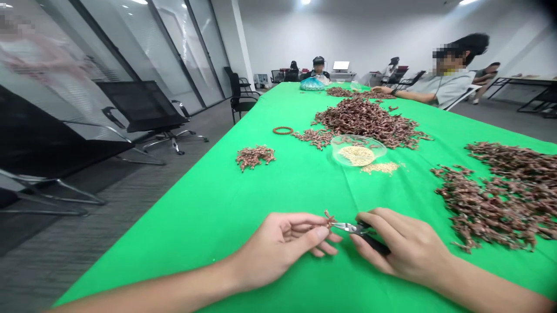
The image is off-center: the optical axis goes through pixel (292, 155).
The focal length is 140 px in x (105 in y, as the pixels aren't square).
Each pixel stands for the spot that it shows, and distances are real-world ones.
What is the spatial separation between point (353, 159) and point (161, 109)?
2303mm

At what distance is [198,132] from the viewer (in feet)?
9.442

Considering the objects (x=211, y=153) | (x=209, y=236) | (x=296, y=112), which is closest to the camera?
(x=209, y=236)

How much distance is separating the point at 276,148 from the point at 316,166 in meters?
0.158

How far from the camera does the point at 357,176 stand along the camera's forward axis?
1.131 ft

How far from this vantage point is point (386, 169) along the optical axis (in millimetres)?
369

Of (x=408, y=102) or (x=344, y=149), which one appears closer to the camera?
(x=344, y=149)

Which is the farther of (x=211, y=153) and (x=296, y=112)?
(x=296, y=112)

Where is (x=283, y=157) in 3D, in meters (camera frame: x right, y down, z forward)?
(-0.028, 0.006, 0.407)

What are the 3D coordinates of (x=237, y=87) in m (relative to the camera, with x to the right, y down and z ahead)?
(-0.805, -1.306, 1.966)

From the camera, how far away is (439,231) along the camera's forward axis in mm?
231

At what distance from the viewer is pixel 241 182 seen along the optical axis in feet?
1.057

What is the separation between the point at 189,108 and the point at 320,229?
3.764 m

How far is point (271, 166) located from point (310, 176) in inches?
4.30

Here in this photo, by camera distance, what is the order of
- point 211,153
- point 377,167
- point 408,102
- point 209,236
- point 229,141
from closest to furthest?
point 209,236 → point 377,167 → point 211,153 → point 229,141 → point 408,102

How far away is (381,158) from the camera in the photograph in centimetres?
41.1

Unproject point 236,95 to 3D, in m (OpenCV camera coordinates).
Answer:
(-0.826, -1.180, 2.008)

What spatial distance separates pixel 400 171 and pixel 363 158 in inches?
3.96

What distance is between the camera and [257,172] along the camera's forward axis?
1.155ft

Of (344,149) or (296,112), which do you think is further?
(296,112)

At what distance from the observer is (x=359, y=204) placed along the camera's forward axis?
0.273 metres

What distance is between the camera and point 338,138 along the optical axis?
501 mm

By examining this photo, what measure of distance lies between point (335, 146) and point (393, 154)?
179 mm
